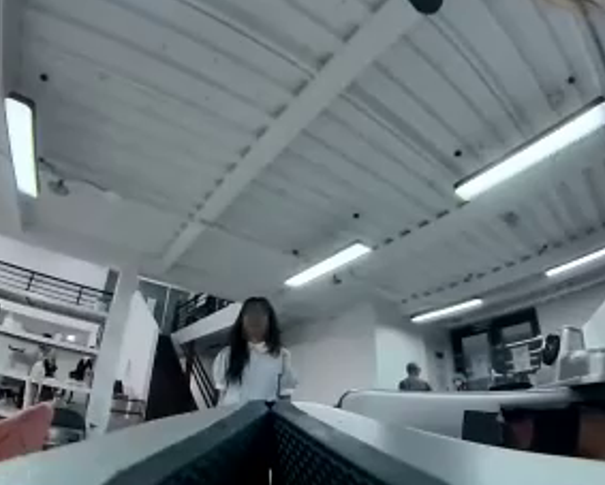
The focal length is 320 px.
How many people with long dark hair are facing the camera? There is one.
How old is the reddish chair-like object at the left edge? I can't tell its age from the photo.
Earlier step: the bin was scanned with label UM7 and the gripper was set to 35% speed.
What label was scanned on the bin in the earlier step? Label UM7
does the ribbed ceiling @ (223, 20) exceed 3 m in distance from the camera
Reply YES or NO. NO
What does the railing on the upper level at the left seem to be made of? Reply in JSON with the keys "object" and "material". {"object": "railing", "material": "metal"}
